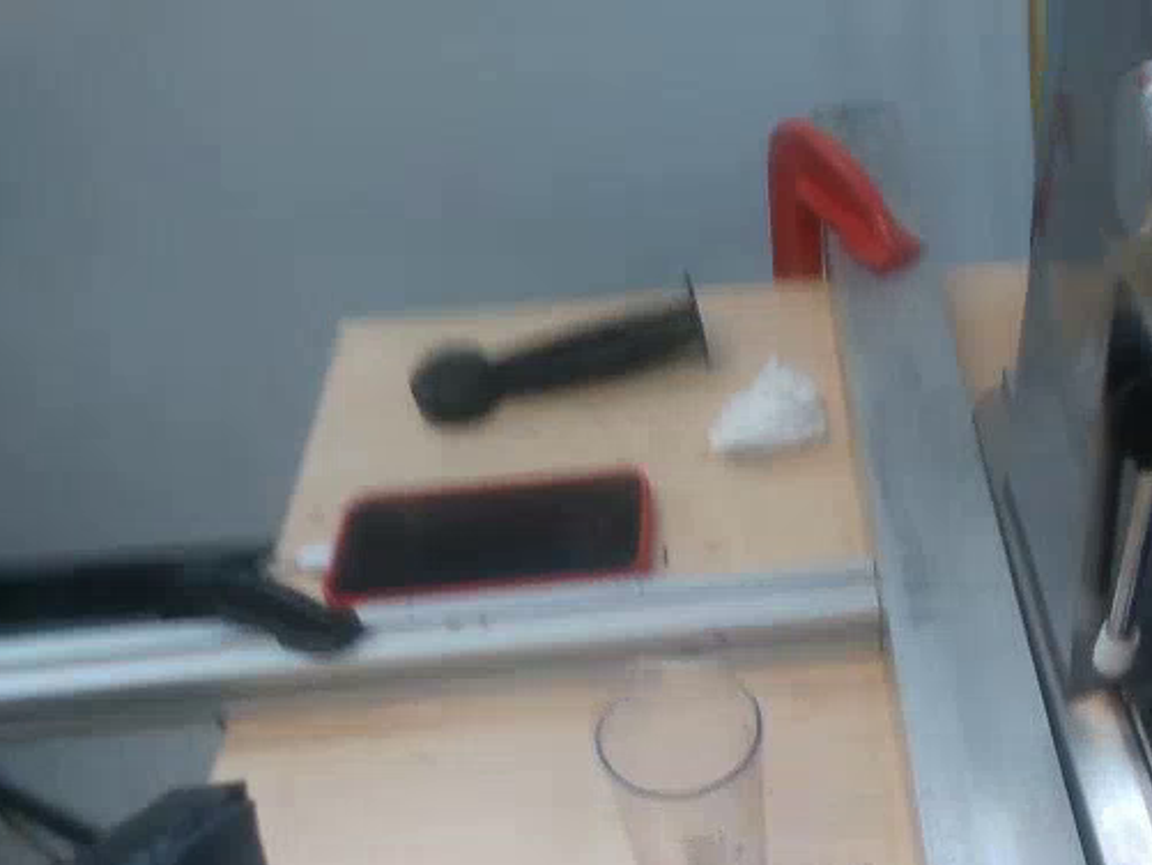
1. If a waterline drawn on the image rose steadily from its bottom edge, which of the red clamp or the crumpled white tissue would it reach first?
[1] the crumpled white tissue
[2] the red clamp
1
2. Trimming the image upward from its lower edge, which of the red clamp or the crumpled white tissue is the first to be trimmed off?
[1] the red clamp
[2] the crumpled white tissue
2
